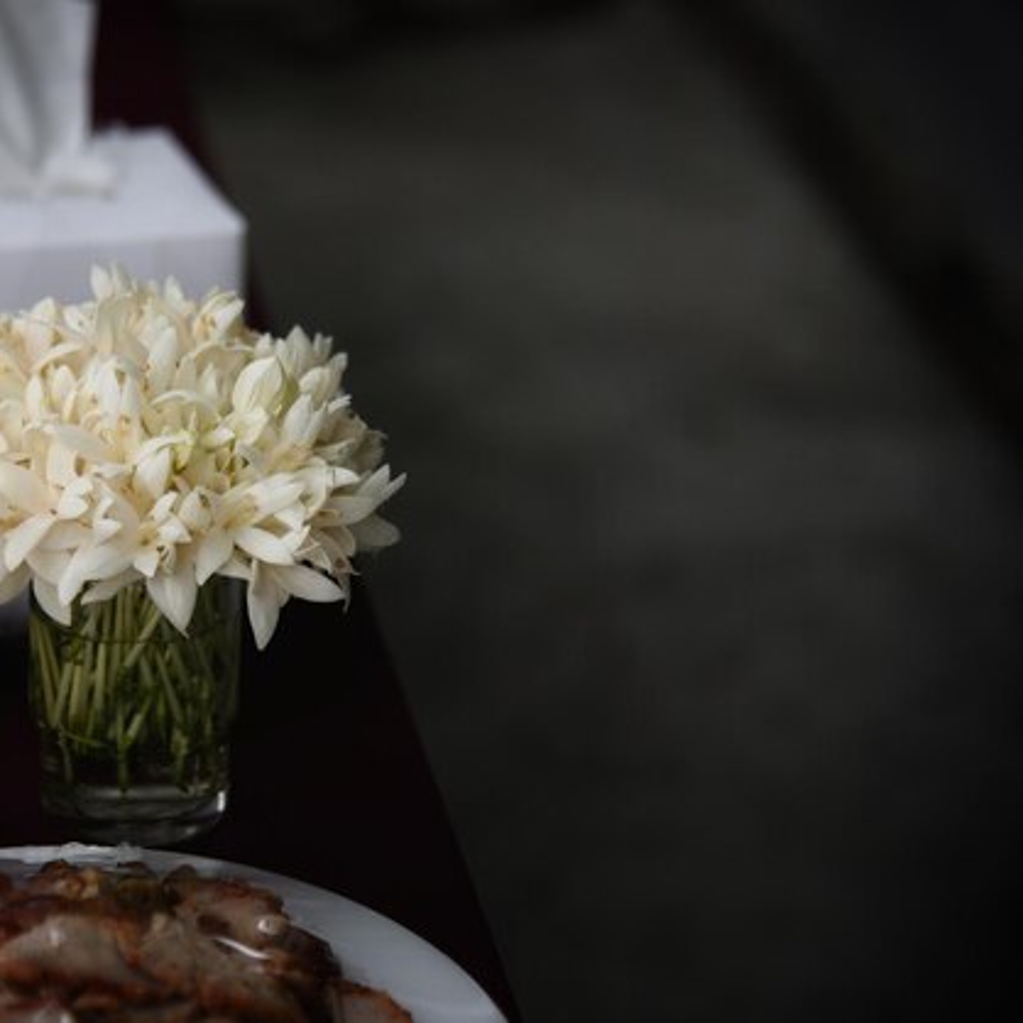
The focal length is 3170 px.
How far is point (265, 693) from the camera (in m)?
1.110
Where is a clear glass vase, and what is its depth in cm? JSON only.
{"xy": [138, 715], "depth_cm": 100.1}
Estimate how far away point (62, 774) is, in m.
1.014
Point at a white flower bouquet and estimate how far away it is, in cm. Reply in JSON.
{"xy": [133, 524], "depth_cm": 95.0}
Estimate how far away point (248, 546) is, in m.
0.954
